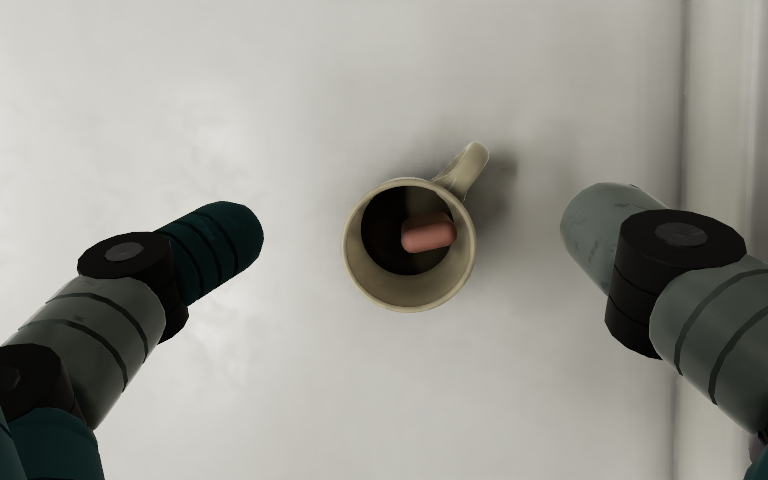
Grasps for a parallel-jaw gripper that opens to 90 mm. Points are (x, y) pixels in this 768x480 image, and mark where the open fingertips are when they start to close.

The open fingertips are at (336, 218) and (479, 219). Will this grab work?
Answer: Yes

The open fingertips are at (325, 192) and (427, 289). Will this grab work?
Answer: No

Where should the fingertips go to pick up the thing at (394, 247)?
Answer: [[345, 201], [480, 246]]

